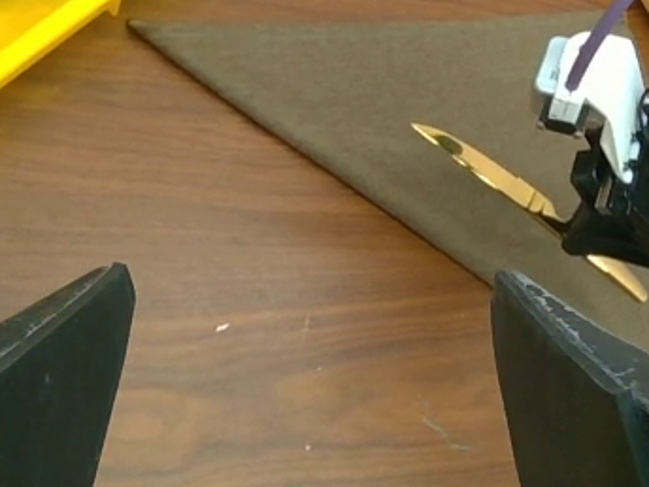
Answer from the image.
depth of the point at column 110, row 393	141 millimetres
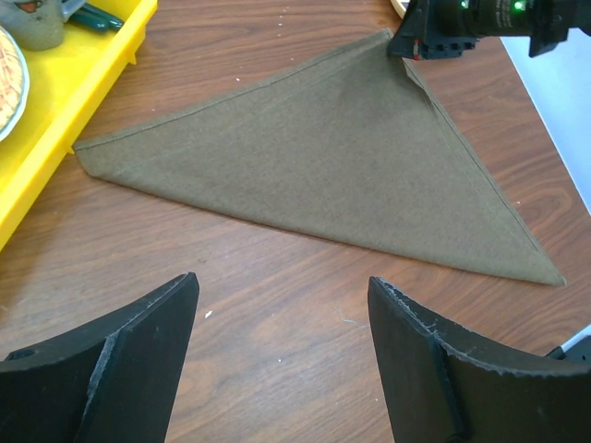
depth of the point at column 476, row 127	568 millimetres
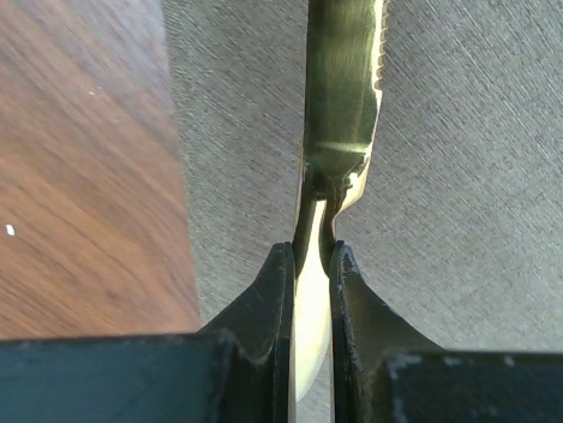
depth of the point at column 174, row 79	163 millimetres
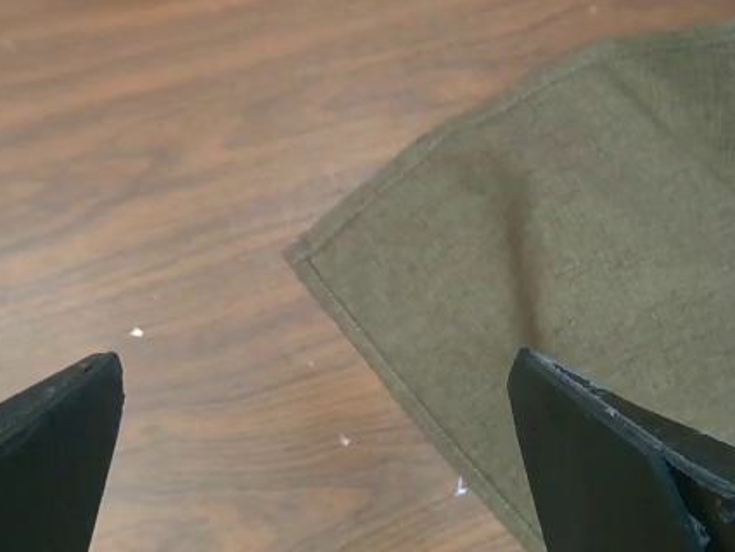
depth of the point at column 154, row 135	347 millimetres
